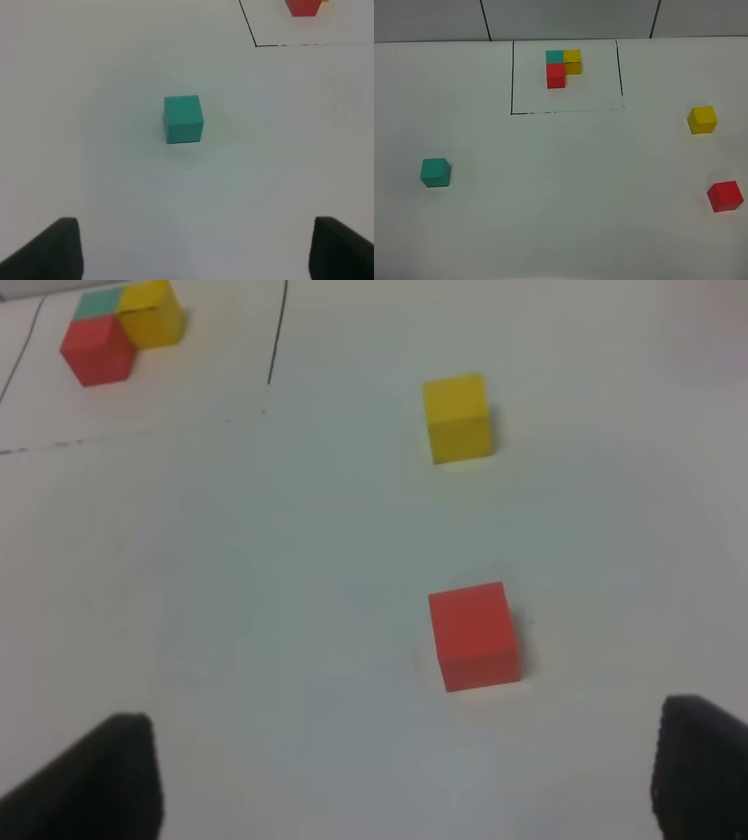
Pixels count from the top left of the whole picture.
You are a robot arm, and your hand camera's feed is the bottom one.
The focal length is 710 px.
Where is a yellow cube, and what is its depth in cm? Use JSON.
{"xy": [457, 418], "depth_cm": 45.5}
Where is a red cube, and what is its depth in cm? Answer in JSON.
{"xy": [472, 636], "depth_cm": 36.5}
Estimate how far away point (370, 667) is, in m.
0.402
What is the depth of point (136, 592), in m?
0.459
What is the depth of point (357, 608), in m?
0.428
